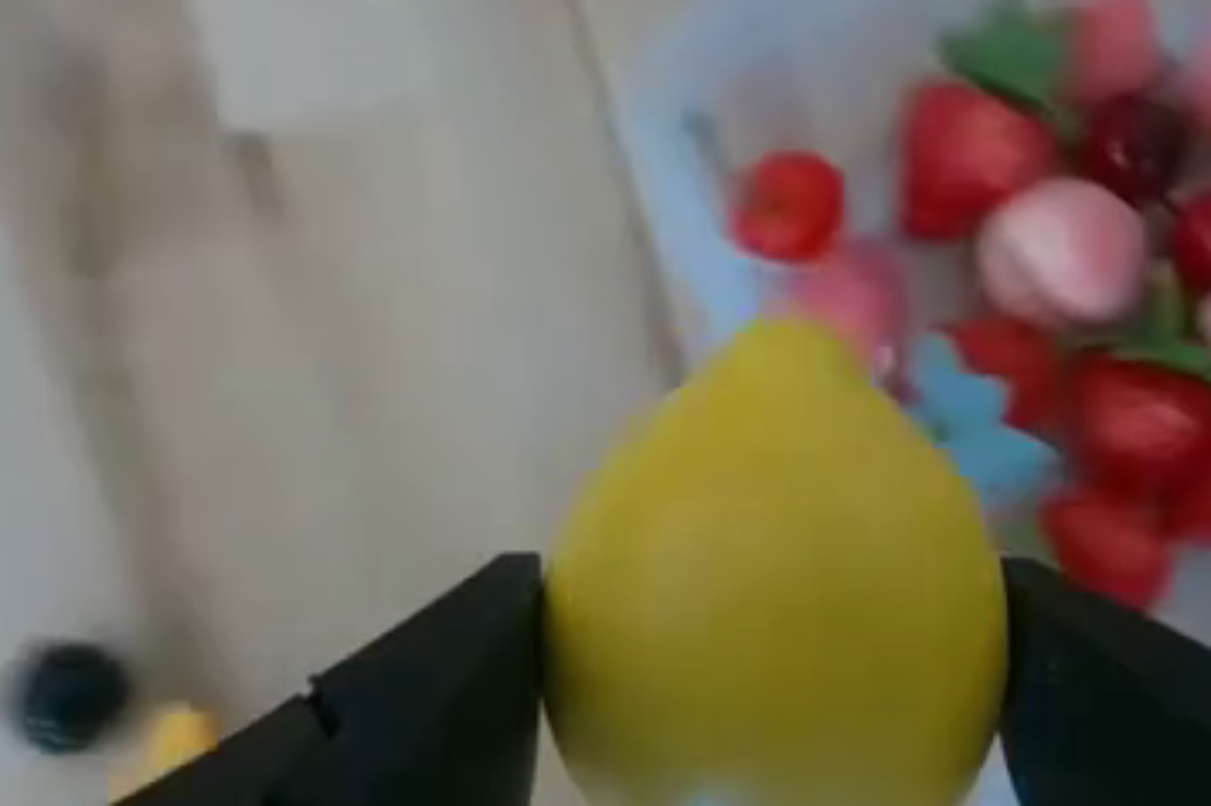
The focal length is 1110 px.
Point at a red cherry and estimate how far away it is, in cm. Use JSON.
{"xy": [1134, 151], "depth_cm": 23.0}
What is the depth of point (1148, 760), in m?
0.076
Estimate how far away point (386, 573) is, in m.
0.248
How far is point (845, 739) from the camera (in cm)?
8.9
